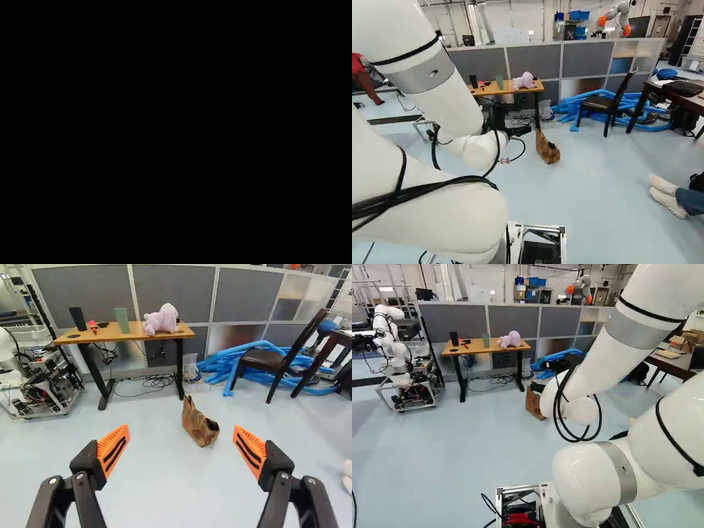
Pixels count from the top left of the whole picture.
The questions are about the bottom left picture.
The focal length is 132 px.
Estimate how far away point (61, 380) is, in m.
1.324
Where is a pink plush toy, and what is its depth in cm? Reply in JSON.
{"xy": [160, 319], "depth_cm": 102.6}
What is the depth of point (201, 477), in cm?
92.0
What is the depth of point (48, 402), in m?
1.235
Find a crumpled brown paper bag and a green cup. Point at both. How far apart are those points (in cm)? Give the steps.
Crumpled brown paper bag: at (198, 424), depth ≈ 102.0 cm
Green cup: at (122, 321), depth ≈ 99.8 cm
Difference in the image plane ≈ 98.3 cm
Depth difference = 102.0 − 99.8 = 2.2 cm
Total distance = √(difference in the image plane² + depth difference²) = √(98.3² + 2.2²) = 98.3 cm
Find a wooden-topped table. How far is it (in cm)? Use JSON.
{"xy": [110, 334], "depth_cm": 104.2}
